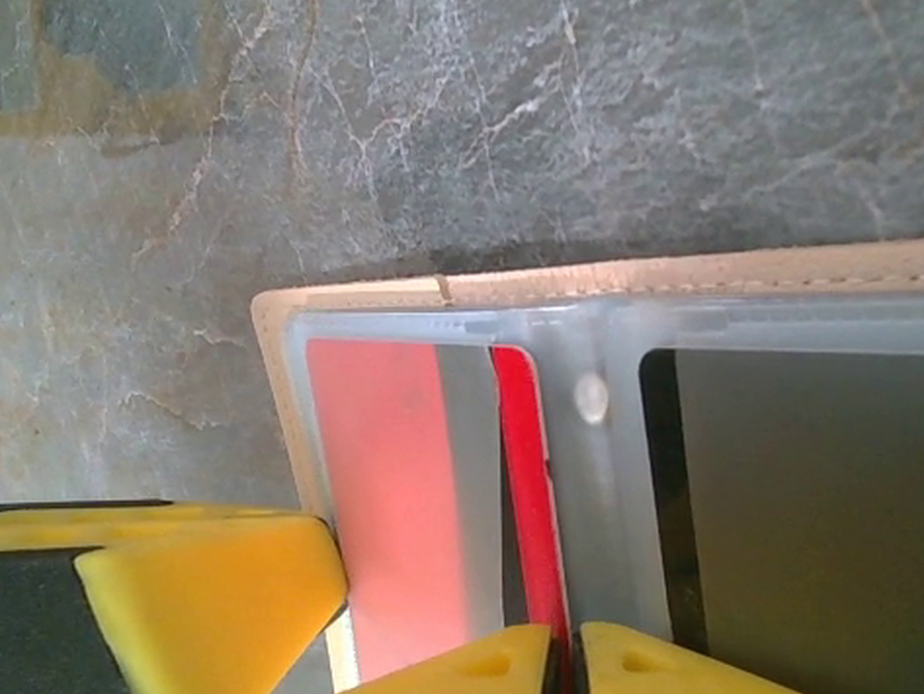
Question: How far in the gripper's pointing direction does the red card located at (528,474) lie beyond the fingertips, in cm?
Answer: 1.0 centimetres

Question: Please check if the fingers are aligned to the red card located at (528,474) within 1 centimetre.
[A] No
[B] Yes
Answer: [A] No

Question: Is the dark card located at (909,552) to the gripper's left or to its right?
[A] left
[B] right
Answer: [B] right

